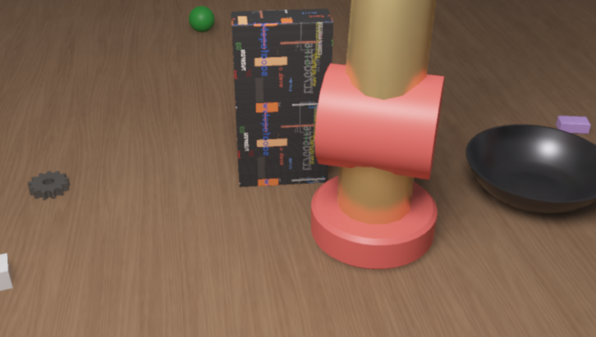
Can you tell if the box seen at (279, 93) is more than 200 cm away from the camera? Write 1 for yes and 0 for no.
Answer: 0
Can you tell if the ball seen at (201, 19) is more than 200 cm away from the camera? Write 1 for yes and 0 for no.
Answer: 0
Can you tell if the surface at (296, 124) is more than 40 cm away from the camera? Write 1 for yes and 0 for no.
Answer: 1
